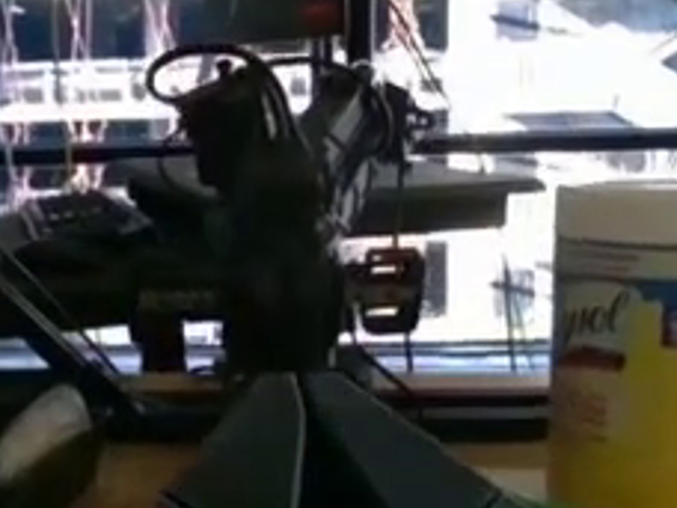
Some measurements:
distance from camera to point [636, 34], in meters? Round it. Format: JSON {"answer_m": 3.7}
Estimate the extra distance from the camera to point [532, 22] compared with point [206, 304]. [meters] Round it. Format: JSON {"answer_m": 3.1}
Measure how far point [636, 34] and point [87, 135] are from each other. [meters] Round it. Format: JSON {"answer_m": 2.1}
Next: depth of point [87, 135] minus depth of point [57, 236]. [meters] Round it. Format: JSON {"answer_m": 2.4}
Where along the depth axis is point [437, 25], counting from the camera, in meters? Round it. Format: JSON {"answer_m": 3.6}
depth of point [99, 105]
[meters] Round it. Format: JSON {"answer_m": 3.5}
